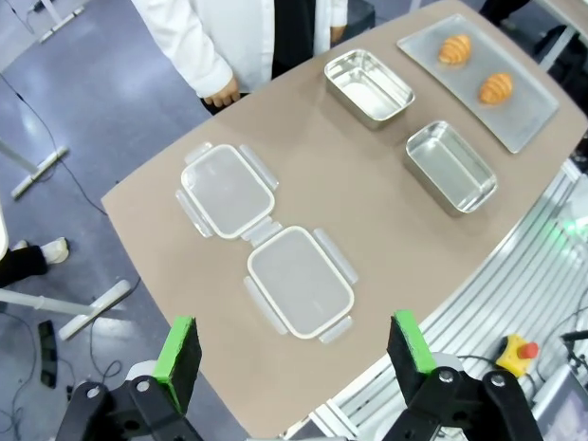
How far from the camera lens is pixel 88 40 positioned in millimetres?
2080

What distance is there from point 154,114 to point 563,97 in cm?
192.3

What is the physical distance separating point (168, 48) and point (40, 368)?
1708mm

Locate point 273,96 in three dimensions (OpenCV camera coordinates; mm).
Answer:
(-46, -279, 738)

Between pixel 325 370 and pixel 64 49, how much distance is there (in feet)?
9.563

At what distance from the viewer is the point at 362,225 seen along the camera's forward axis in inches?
25.16

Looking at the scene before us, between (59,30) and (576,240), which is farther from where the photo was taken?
(59,30)

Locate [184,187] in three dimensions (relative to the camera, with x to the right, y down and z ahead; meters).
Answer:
(-0.220, -0.067, 0.665)

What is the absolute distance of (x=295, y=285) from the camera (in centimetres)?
60.6

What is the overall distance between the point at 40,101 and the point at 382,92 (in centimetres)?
240.6

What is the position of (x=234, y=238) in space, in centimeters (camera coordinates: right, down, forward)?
(-11.0, 3.3, 63.4)

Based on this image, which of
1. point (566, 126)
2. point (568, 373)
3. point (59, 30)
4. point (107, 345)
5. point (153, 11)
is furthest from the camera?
point (59, 30)

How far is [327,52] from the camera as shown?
0.781m

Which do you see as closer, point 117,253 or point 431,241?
point 431,241

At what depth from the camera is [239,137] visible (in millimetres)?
705

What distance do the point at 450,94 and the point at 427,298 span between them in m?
0.493

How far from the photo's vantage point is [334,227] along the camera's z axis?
0.639 metres

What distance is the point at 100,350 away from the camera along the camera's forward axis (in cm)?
137.5

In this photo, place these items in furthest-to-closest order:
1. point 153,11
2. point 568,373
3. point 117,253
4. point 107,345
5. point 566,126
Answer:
point 117,253, point 107,345, point 566,126, point 568,373, point 153,11

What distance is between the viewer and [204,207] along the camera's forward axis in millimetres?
651

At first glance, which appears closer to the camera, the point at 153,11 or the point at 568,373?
the point at 153,11

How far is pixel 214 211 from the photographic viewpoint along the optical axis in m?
0.648

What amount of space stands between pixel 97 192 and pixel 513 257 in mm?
1861
